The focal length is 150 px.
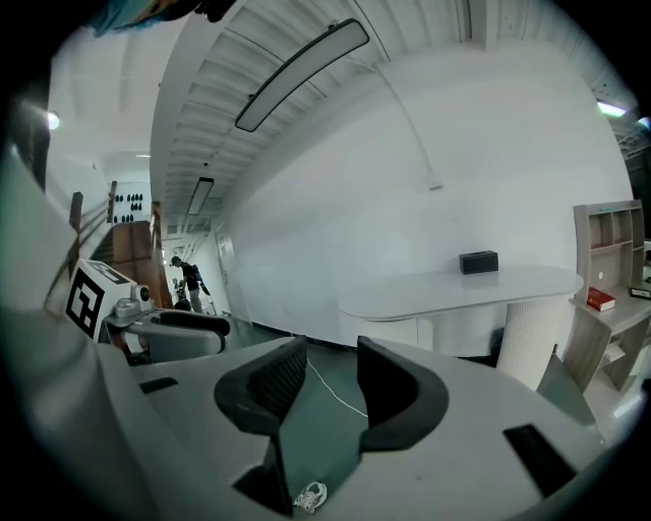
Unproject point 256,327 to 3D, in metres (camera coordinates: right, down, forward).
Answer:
(-1.258, 1.178, 2.484)

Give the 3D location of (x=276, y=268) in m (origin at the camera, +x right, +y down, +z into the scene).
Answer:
(-0.630, 0.084, 1.837)

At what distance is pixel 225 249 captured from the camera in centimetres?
285.5

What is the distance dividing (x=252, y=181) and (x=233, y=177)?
1.998ft

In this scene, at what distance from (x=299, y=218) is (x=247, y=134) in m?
1.278

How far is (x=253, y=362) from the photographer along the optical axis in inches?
2.63

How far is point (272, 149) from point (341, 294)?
1.932 meters

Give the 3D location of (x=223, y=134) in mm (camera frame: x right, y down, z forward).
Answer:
(-1198, -1460, 1264)

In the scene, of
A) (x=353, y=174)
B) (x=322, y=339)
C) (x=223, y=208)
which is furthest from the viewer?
(x=223, y=208)

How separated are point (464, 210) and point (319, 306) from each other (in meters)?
1.421

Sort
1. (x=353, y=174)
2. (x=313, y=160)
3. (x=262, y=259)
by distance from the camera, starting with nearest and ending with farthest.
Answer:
(x=353, y=174) → (x=313, y=160) → (x=262, y=259)

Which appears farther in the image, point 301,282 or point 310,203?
point 301,282

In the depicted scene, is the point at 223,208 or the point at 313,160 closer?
the point at 313,160

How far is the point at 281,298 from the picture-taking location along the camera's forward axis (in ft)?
6.149

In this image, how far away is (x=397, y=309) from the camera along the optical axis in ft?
1.748

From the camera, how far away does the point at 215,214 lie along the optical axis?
2.818 meters

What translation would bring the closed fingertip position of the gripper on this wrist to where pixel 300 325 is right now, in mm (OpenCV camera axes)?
(-308, 702, 1617)

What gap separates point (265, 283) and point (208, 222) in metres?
2.888

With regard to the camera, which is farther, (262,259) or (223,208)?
(223,208)

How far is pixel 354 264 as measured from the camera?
3.986ft

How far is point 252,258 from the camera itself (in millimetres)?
2165

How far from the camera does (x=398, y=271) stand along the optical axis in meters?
1.021

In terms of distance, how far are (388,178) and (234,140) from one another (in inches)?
73.33

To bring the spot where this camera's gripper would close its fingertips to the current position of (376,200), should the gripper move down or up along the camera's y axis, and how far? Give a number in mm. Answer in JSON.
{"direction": "up", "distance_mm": 489}

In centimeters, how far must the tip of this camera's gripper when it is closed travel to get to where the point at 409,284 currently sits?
81.3

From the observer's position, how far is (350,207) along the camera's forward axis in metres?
1.165

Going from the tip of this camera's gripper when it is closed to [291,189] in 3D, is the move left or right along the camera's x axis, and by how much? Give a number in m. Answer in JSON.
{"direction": "left", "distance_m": 0.371}
